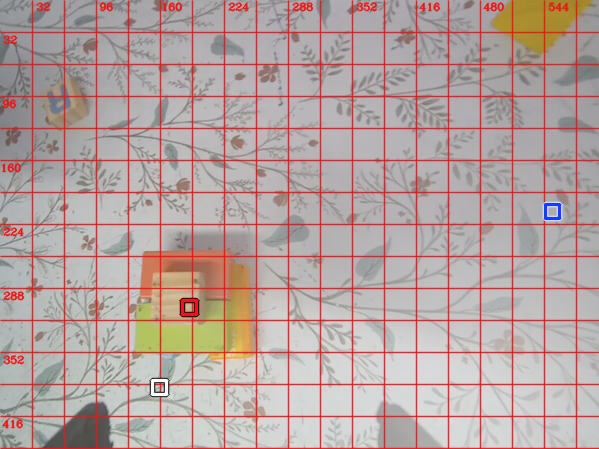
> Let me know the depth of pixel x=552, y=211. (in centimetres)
24.1
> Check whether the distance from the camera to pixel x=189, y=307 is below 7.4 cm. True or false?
false
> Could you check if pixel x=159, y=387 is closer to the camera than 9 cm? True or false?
false
